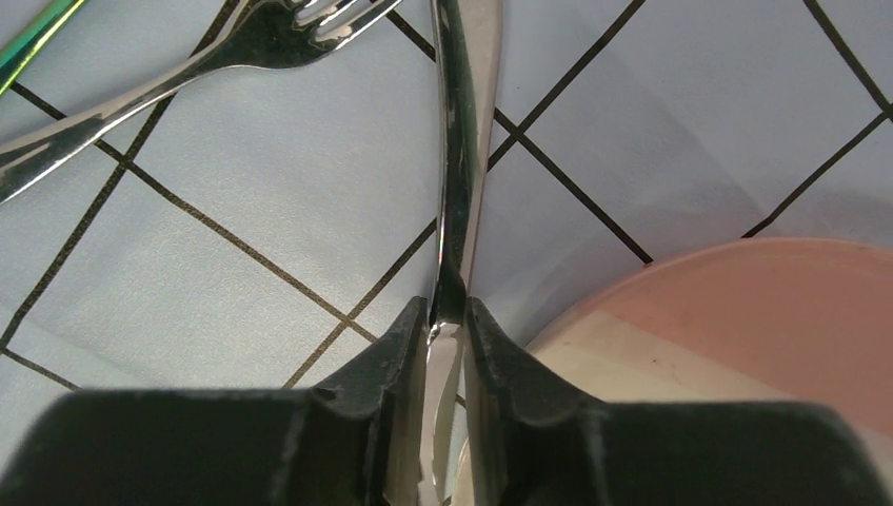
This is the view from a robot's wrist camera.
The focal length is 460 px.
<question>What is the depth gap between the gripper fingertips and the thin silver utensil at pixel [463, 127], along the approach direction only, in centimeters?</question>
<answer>3.1 cm</answer>
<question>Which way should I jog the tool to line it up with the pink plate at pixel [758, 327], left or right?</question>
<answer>right</answer>
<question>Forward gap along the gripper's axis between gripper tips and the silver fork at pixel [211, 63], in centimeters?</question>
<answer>3.8 cm</answer>
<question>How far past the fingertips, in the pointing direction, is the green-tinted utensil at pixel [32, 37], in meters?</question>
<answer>0.039 m</answer>
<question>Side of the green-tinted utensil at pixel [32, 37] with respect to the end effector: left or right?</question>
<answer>left</answer>
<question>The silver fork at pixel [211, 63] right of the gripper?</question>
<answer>no</answer>
